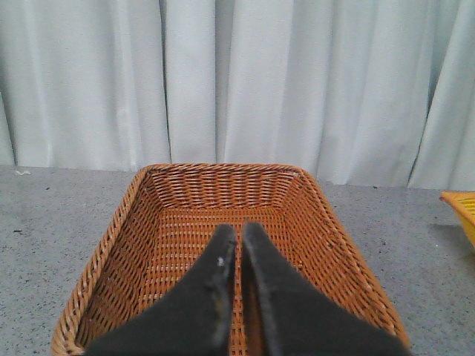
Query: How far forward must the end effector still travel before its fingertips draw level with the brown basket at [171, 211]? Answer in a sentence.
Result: Ignoring sideways offset, the brown basket at [171, 211] is ahead of the fingertips along the gripper's axis by 0.360 m.
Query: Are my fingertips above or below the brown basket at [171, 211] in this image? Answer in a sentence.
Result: The fingertips appear below the brown basket at [171, 211] in the image.
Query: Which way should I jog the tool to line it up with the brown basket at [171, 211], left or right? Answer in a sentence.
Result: From the hand's current position, the brown basket at [171, 211] is to the left.
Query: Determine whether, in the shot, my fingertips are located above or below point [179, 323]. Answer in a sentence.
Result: In the shot, the fingertips are above point [179, 323].
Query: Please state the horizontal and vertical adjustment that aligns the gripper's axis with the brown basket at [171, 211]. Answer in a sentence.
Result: The alignment correction needed for the brown basket at [171, 211] in the end effector's frame is 0.088 m to the left and 0.170 m down.
